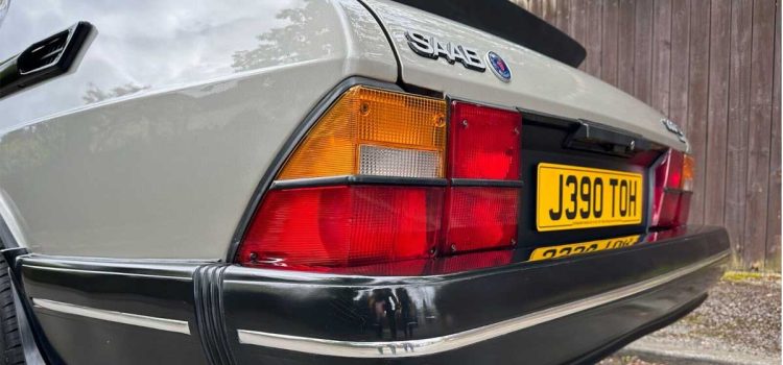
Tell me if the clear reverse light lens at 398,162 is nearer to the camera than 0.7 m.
no
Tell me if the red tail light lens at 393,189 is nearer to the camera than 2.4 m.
yes
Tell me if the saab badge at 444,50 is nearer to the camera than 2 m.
yes
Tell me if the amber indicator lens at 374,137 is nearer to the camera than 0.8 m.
no
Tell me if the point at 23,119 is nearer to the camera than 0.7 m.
no
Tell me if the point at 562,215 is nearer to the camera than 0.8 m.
no
